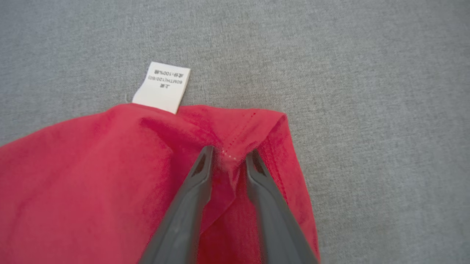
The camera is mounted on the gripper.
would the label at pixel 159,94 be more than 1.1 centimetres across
Yes
